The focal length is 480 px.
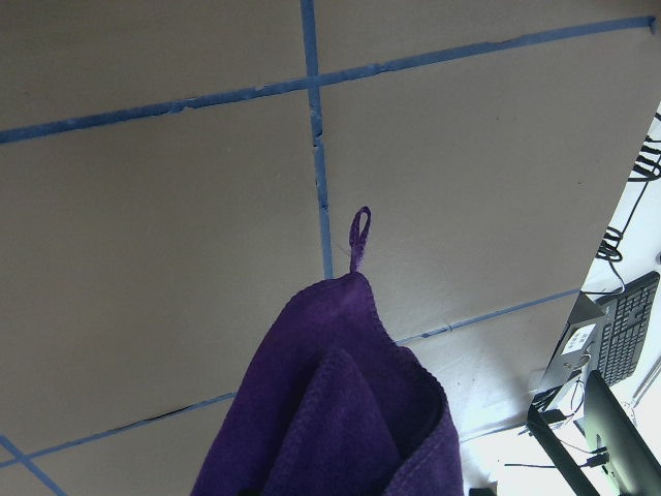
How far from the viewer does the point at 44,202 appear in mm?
385

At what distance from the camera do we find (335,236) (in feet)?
1.68

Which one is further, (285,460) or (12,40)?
(12,40)

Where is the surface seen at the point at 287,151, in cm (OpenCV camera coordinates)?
(-3.9, -8.9, 42.8)

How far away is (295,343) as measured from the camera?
197 mm

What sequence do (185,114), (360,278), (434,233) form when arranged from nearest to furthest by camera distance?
(360,278) < (185,114) < (434,233)

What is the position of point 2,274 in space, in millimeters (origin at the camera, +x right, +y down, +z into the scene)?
(-283, 20, 413)

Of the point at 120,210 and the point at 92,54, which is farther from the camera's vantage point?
the point at 120,210

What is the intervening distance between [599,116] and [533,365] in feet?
1.64

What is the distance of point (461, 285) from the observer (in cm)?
64.1

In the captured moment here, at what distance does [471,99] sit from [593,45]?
13.1 cm

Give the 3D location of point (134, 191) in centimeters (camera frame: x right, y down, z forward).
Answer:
(-16.5, -5.0, 40.5)

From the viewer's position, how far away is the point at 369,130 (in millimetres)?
441

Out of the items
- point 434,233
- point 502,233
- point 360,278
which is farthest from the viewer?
point 502,233

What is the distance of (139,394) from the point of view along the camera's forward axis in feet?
1.88

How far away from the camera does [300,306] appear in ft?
0.67

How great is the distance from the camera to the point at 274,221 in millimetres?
473

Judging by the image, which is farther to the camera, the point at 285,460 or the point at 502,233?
the point at 502,233

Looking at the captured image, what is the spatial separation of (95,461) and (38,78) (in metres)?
0.51

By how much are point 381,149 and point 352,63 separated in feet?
0.30

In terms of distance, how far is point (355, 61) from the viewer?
0.40m

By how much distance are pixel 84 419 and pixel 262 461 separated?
0.50m

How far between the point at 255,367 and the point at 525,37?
15.59 inches
